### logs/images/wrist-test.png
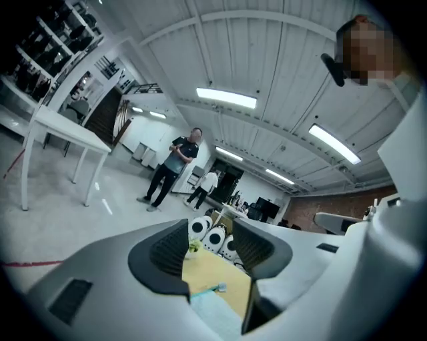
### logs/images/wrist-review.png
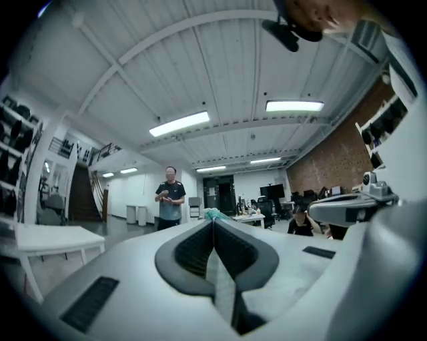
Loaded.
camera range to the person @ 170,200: 1.54 meters
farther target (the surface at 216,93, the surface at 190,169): The surface at 190,169
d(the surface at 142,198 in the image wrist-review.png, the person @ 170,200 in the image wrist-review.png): 3.28 meters
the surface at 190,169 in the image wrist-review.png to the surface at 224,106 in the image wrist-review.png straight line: 3.20 meters
